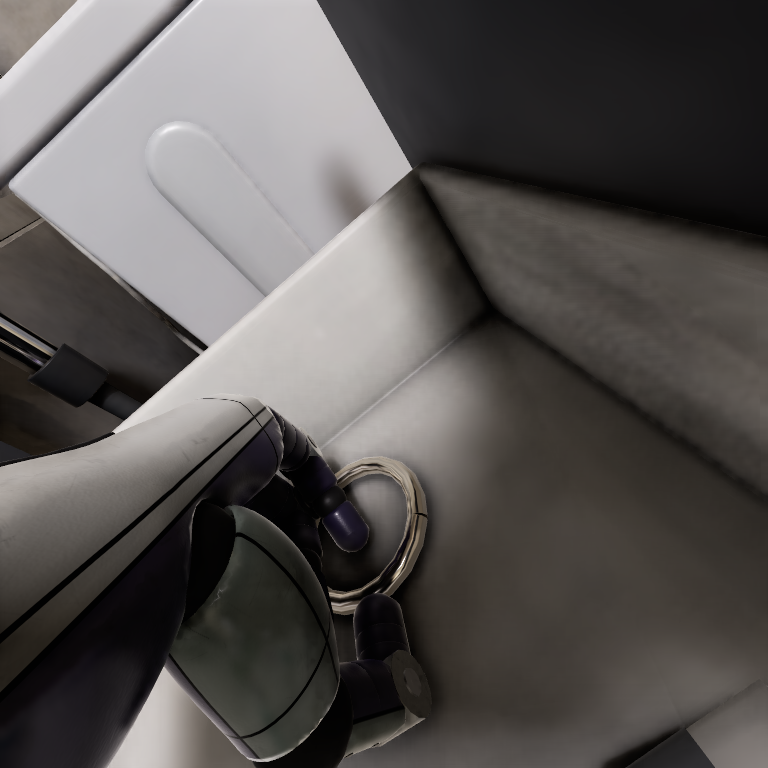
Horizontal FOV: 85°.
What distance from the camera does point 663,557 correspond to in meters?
0.117

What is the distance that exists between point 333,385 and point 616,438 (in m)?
0.129

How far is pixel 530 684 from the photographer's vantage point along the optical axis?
0.116 meters

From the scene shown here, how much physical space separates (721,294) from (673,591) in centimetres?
8.2

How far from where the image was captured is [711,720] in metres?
0.092

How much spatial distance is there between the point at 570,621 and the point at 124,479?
4.80 inches

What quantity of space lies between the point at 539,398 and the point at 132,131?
26.7cm

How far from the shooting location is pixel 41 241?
430 millimetres

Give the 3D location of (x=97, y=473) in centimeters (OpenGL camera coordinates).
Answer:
(-4.3, -1.4, -6.3)

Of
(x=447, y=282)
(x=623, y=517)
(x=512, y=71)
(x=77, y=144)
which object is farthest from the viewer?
(x=77, y=144)

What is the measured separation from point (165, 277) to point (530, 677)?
0.978ft

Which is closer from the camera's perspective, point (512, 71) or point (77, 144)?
point (512, 71)

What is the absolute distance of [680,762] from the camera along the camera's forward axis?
0.088m

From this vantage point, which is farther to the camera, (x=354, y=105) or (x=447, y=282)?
(x=354, y=105)

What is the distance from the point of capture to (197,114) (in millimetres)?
245

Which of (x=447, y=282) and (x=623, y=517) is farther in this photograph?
(x=447, y=282)

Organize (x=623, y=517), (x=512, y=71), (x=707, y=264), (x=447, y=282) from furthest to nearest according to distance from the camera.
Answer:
1. (x=447, y=282)
2. (x=623, y=517)
3. (x=512, y=71)
4. (x=707, y=264)

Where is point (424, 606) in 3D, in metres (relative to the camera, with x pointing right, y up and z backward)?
(0.014, -0.079, -0.147)

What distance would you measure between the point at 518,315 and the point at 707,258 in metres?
0.120

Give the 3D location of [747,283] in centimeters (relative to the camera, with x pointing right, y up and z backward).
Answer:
(5.9, 1.6, -6.8)

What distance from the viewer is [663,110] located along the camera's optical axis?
69 mm

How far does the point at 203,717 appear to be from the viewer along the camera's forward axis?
171 mm

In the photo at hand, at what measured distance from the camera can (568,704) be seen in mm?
109
